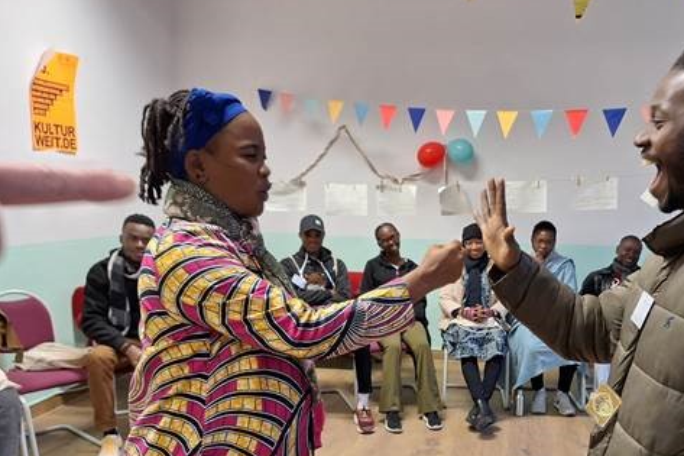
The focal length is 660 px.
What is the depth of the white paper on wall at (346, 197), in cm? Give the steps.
Endpoints: (324, 199), (368, 199)
Physical size ≈ 38.5 cm
Apparent size = 368 - 324 = 44 px
Distance from the camera = focal length * physical size / apparent size = 660 * 38.5 / 44 = 577.5 cm
